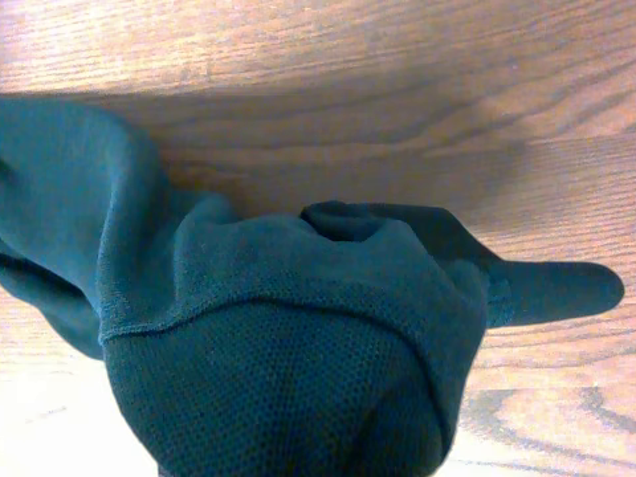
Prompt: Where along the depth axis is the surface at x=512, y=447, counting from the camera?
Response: 0.323 m

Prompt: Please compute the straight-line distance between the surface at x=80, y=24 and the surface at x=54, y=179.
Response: 0.160 m

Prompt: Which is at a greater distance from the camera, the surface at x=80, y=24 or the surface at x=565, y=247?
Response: the surface at x=80, y=24

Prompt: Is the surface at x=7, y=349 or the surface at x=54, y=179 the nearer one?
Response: the surface at x=54, y=179

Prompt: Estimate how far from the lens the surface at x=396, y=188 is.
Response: 0.341 m

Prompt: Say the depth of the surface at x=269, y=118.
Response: 0.354 m

